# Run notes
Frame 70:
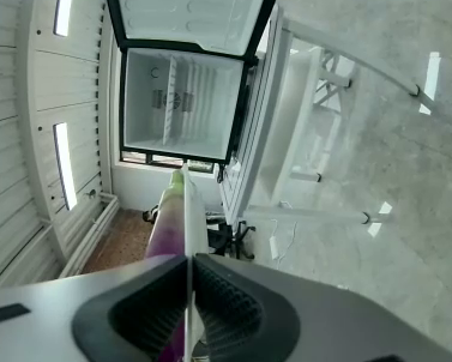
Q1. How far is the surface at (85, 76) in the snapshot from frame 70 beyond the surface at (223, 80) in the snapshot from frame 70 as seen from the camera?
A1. 1.409 m

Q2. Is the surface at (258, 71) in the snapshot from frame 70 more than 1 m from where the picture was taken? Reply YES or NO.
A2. NO

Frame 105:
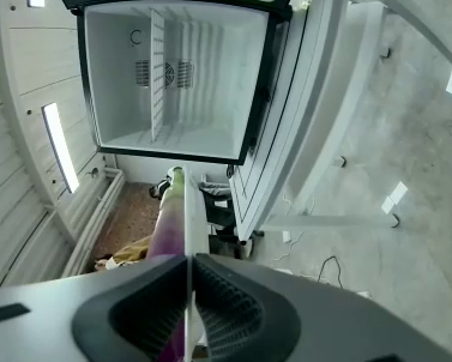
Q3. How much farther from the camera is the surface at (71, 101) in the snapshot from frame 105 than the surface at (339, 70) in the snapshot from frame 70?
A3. 0.896 m

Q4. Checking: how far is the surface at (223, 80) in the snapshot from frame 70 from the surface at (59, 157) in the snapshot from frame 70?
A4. 2.170 m

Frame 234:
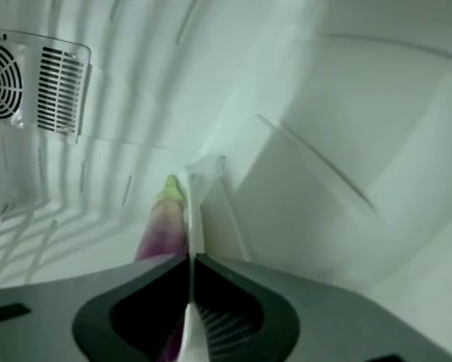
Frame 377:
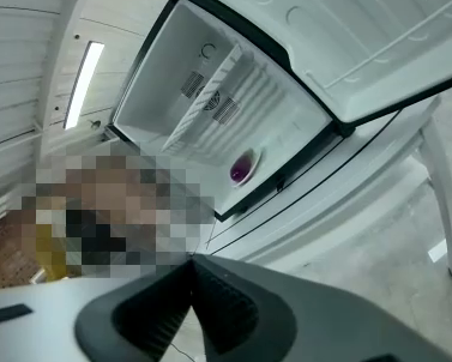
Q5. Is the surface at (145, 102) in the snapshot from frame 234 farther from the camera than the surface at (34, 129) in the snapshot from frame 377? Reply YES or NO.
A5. NO

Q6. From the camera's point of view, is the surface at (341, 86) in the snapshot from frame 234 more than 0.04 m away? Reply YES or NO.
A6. YES

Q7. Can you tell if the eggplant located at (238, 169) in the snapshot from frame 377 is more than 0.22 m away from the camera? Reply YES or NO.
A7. YES

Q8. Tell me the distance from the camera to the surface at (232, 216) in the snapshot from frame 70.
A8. 0.748 m

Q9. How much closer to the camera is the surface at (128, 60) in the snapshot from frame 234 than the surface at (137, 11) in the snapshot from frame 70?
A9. 0.232 m

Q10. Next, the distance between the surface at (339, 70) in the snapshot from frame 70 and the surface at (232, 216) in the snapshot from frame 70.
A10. 1.311 m

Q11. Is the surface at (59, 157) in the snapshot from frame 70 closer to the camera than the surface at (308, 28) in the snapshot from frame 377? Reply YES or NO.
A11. NO

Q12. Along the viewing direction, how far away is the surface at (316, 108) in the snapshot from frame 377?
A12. 0.376 m

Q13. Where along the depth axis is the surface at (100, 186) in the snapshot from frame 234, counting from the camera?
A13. 0.203 m

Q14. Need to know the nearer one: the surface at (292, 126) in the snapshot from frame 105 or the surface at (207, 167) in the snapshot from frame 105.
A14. the surface at (292, 126) in the snapshot from frame 105

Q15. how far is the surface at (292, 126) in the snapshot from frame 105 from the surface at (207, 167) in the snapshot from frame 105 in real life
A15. 3.059 m

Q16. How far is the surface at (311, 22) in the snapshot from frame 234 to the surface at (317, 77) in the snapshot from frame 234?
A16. 0.053 m

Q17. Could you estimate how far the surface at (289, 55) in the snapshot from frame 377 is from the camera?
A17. 0.254 m

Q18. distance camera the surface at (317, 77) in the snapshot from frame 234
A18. 0.096 m

